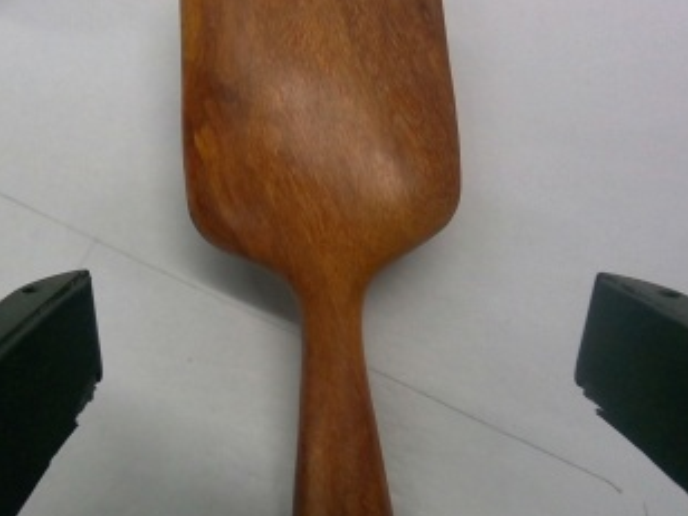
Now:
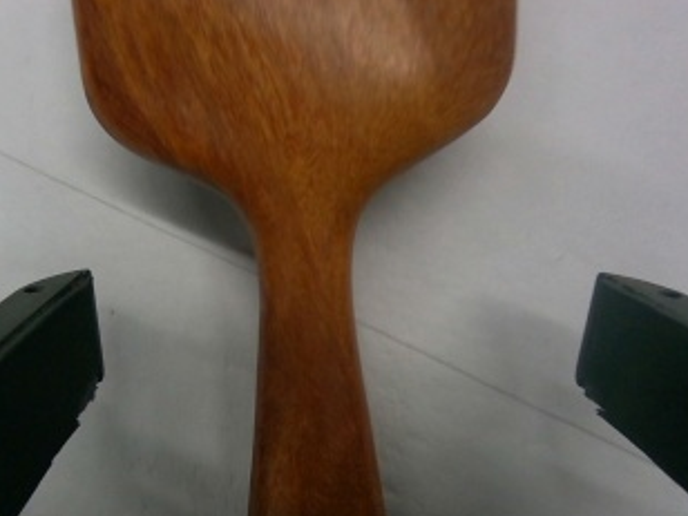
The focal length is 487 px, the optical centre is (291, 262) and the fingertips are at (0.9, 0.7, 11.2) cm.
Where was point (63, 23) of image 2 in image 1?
[173, 170]
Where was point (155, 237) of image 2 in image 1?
[221, 307]
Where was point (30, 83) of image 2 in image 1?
[134, 200]
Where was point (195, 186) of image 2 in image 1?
[260, 273]
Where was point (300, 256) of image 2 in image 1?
[329, 315]
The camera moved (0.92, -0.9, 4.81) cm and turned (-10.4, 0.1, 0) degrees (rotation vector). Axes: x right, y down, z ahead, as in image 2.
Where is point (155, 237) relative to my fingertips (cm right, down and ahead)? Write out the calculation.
Same point in image 1: (221, 307)
Lens distortion: small
Without the rotation = (221, 307) rotated by (10.4, -0.1, 0) degrees = (220, 218)
Parallax in x = 220 - 155 = 65 px
Pixels from centre = 220 - 291 = -71 px
Depth = (focal length * move right - pixels from centre * move ahead) / parallax = (487 * 0.92 - (-71) * 4.81) / 65 = (448.04 - (-341.51)) / 65 = 789.55 / 65 = 12.1 cm
Right of the camera = (x - centre x) * depth / focal length = (155 - 291) * 12.1 / 487 = -3.4 cm
Down from the camera = (y - centre y) * depth / focal length = (237 - 262) * 12.1 / 487 = -0.6 cm
Offset = (right, down, depth) - fingertips = (-3.4, -0.6, 12.1) - (0.9, 0.7, 11.2) = (-4.3, -1.3, 0.9) cm
Would the fingertips close on that exact spot? maybe
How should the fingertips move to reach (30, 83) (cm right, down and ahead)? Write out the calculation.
Same point in image 1: (134, 200)
Lens distortion: small
Without the rotation = (134, 200) rotated by (10.4, -0.1, 0) degrees = (127, 107)
Parallax in x = 127 - 30 = 97 px
Pixels from centre = 127 - 291 = -164 px
Depth = (focal length * move right - pixels from centre * move ahead) / parallax = (487 * 0.92 - (-164) * 4.81) / 97 = (448.04 - (-788.84)) / 97 = 1236.88 / 97 = 12.8 cm
Right of the camera = (x - centre x) * depth / focal length = (30 - 291) * 12.8 / 487 = -6.9 cm
Down from the camera = (y - centre y) * depth / focal length = (83 - 262) * 12.8 / 487 = -4.7 cm
Offset = (right, down, depth) - fingertips = (-6.9, -4.7, 12.8) - (0.9, 0.7, 11.2) = (-7.8, -5.4, 1.6) cm
Would the fingertips close on that exact spot? no
